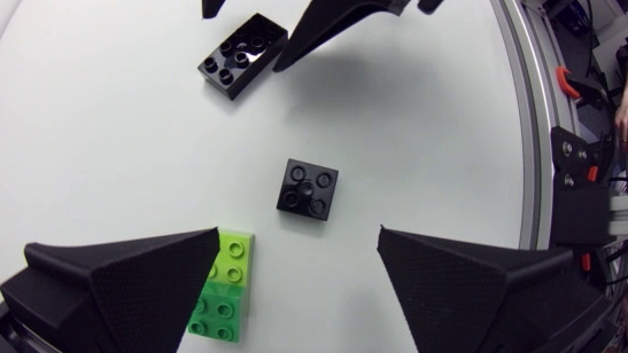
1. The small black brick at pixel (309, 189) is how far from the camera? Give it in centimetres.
About 15.4 cm.
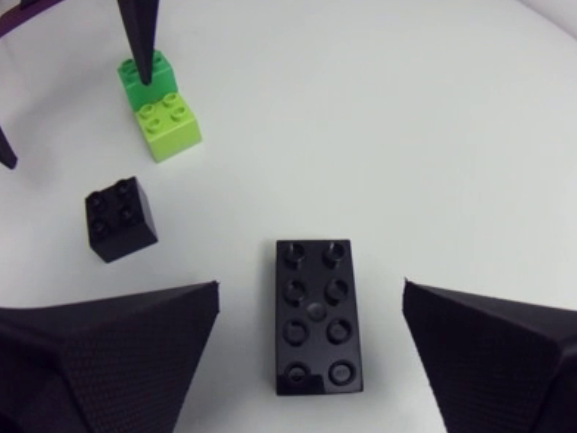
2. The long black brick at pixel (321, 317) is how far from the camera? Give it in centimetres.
About 12.4 cm.
